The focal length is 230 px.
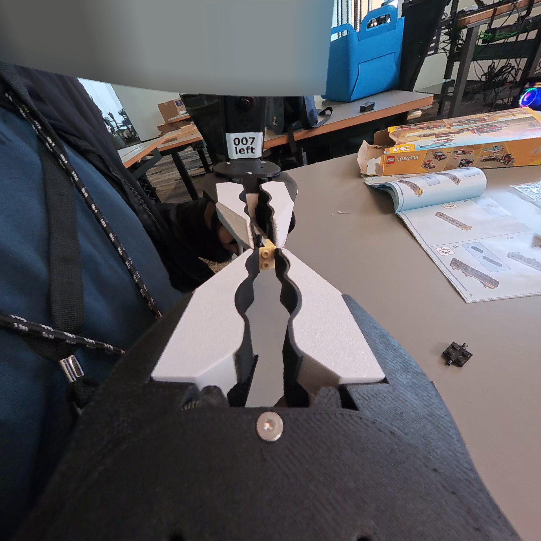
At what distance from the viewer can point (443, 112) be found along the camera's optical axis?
10.080ft

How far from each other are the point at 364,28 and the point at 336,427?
1.58m

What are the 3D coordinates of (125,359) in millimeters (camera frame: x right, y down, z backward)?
(-43, 27, -68)

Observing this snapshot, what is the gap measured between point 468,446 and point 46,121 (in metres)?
0.39

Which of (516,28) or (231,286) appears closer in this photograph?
(231,286)

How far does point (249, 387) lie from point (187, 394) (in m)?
0.18

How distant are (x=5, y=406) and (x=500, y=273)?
419mm

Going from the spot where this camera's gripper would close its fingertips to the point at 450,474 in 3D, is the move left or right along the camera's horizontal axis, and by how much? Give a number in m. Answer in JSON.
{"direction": "right", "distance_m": 0.039}

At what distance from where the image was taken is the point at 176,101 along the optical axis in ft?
15.36

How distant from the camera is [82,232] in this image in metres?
0.18

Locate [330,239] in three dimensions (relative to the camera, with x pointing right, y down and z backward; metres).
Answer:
(0.099, -0.050, -0.372)

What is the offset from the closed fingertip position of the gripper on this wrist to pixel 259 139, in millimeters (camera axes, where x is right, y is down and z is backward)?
(-11, -128, -96)

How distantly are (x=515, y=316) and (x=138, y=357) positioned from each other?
313mm

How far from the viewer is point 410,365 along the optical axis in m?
0.07

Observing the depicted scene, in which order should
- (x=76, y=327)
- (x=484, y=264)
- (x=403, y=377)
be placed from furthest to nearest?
(x=484, y=264), (x=76, y=327), (x=403, y=377)

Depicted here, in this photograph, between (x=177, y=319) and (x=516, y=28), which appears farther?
(x=516, y=28)

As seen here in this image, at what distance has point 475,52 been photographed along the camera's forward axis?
220.1cm

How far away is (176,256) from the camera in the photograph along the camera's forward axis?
322mm

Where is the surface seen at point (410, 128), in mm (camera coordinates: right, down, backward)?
(329, -334, -534)

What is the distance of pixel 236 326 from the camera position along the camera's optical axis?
80mm

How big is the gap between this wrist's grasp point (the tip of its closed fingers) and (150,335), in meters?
0.09

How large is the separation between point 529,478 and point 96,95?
6875mm

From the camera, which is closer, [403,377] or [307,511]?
[307,511]

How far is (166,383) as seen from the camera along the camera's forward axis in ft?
0.20

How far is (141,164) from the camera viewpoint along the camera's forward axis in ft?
5.85

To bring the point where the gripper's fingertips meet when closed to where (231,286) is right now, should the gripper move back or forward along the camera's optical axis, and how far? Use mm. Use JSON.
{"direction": "back", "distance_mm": 54}

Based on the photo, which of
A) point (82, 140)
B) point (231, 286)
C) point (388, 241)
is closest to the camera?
point (231, 286)
